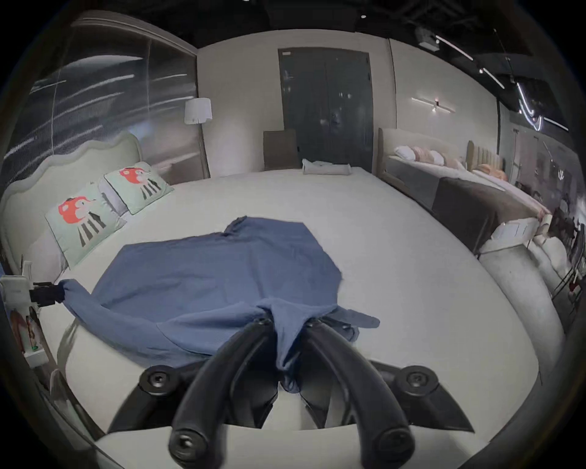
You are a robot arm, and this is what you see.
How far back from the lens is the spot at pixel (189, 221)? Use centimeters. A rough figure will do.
57
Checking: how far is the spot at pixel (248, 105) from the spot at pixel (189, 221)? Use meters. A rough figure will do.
2.53
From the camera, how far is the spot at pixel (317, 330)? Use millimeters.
82
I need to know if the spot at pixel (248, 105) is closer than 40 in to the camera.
No
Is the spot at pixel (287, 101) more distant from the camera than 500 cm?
No
